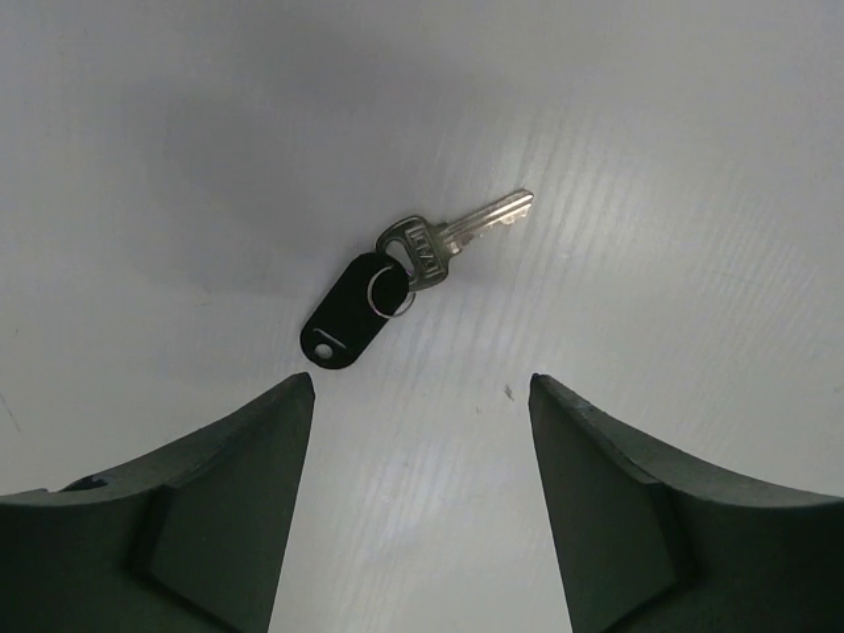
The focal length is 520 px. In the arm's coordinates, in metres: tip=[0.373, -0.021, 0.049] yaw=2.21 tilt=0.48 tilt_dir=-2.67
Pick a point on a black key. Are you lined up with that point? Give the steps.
Black key: pixel (344, 323)
Spot straight below the gripper: (411, 331)
Offset right in the image: about -0.024 m
Offset up in the image: about 0.005 m
Image right, in the arm's axes = (cos(yaw), sin(yaw)) = (cos(2.21), sin(2.21)) = (-0.597, 0.803)
Image up, in the arm's axes = (-sin(yaw), cos(yaw)) = (-0.803, -0.597)
Move = offset right * image right + offset up * image up = -0.024 * (-0.597, 0.803) + 0.005 * (-0.803, -0.597) = (0.010, -0.022) m
Goal = tip + move = (0.373, -0.021) + (0.010, -0.022) = (0.383, -0.043) m
Length of the move = sqrt(0.010^2 + (-0.022)^2) = 0.024 m
Lined up (within 0.02 m)? 0.024 >= 0.02, so no
